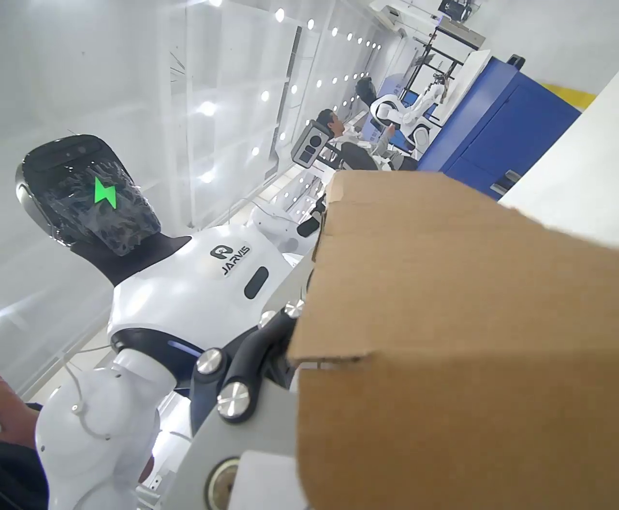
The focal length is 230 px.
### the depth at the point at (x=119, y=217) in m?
~0.381 m

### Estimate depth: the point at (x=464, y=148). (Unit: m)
~0.897 m

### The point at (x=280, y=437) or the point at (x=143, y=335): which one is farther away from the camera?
the point at (x=143, y=335)

